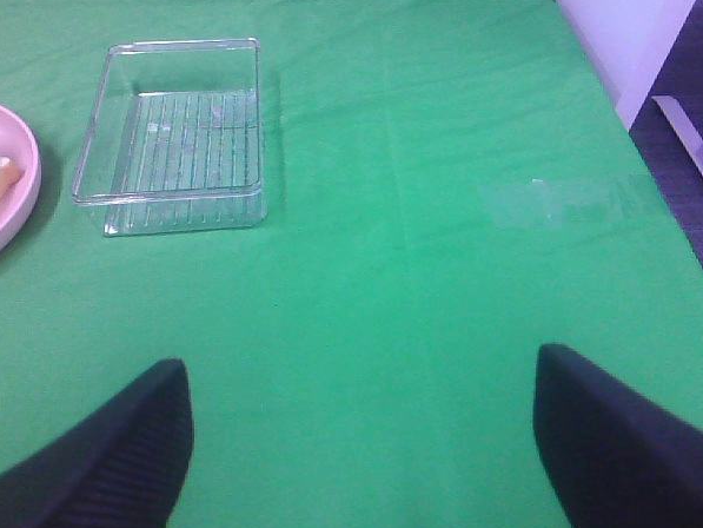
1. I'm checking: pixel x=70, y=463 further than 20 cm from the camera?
Nope
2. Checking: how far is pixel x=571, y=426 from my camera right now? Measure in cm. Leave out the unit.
10.4
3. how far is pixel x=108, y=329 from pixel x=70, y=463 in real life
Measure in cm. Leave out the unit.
34.3
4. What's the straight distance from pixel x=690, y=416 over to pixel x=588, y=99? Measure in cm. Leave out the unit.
31.5
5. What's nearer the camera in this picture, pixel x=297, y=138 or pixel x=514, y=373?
pixel x=514, y=373
